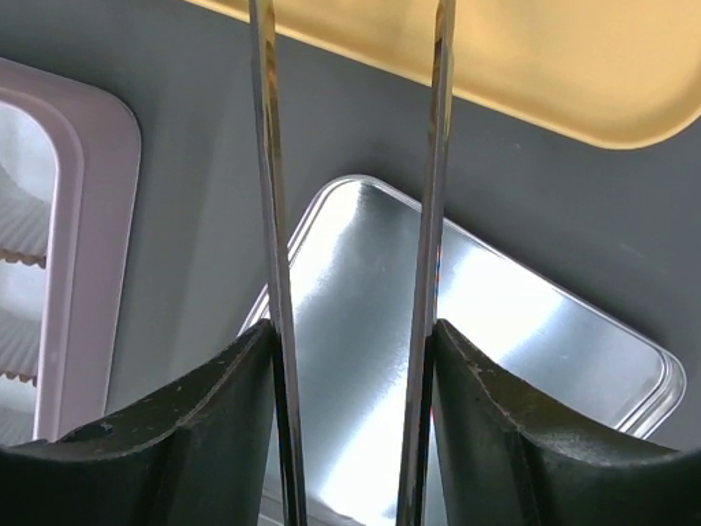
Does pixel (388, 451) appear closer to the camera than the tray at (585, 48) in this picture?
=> No
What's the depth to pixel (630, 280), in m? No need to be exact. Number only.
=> 0.23
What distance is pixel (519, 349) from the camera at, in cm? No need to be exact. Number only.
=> 25
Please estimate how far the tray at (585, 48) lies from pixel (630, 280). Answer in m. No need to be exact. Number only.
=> 0.10
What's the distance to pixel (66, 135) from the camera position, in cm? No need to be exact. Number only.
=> 18
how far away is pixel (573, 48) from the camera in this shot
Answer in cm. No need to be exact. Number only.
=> 20
